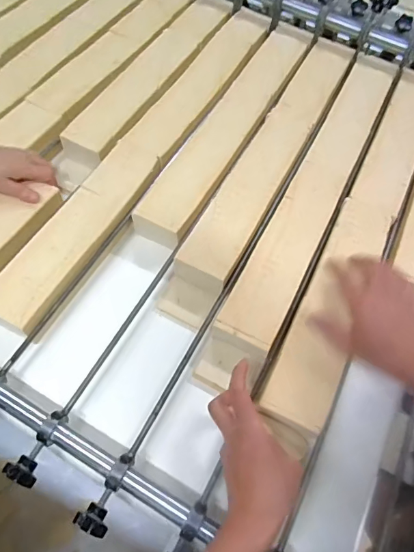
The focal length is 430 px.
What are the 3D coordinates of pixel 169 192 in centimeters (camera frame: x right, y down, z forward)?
(-5.6, -12.6, 64.2)

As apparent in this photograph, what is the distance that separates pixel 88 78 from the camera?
75.5cm

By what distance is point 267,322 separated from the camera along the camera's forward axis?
535 millimetres

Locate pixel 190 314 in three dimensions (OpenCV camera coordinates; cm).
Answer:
(-2.3, 5.3, 59.1)

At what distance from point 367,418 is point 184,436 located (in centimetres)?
22.6

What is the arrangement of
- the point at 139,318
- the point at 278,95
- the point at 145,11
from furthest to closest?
the point at 145,11 → the point at 278,95 → the point at 139,318

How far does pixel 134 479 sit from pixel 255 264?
300mm

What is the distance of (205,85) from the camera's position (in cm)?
75.4

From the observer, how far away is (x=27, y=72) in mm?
755

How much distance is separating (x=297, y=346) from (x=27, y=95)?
0.605 meters

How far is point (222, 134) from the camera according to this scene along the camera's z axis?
0.705 metres

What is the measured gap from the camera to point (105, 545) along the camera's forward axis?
1.047 meters

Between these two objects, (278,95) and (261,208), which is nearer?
(261,208)

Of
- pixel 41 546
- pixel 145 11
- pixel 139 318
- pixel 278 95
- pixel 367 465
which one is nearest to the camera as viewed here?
pixel 367 465

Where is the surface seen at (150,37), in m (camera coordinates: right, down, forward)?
(-0.108, -0.457, 0.818)

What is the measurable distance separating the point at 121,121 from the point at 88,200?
0.553 feet

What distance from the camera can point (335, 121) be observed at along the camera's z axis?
0.712m

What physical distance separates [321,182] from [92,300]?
389mm

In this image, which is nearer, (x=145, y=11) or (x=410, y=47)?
(x=410, y=47)

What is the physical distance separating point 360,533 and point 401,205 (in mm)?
447

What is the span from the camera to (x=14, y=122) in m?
0.695

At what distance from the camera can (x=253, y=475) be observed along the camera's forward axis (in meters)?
0.401

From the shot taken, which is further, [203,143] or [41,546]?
[41,546]
